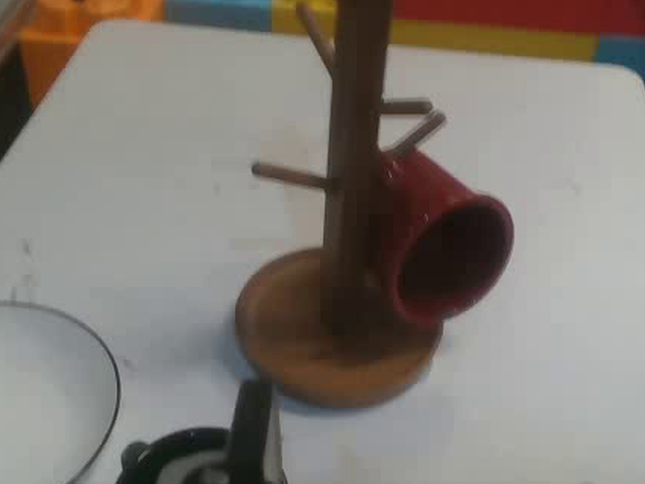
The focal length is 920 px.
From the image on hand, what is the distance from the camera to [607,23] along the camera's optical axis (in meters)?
1.293

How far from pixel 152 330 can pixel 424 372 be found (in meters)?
0.196

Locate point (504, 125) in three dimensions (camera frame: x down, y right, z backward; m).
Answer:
(-0.113, 0.176, -0.891)

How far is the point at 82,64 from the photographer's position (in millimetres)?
920

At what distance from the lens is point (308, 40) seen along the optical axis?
984 mm

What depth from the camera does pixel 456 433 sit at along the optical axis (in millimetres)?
608

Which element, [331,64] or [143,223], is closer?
[331,64]

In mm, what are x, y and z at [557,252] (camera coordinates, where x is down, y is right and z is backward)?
(9, 192, -755)

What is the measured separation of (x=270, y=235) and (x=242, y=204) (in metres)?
0.047

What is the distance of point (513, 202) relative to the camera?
802 mm

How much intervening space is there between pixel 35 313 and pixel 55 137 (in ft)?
0.817

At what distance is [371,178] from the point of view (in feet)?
1.861

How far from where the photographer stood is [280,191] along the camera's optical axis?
788 millimetres

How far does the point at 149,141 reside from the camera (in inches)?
32.61

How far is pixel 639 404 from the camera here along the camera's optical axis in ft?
2.102

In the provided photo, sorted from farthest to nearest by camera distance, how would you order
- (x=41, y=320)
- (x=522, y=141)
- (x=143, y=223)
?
1. (x=522, y=141)
2. (x=143, y=223)
3. (x=41, y=320)

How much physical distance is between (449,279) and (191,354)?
0.190m

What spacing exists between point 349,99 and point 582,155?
0.406m

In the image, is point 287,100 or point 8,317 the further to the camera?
point 287,100

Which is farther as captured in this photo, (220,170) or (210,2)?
(210,2)

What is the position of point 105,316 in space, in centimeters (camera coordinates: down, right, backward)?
(5.4, -15.8, -66.6)

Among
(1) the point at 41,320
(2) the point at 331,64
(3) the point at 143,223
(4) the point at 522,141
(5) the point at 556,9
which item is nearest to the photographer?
(2) the point at 331,64

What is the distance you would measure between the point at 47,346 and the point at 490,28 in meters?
0.881
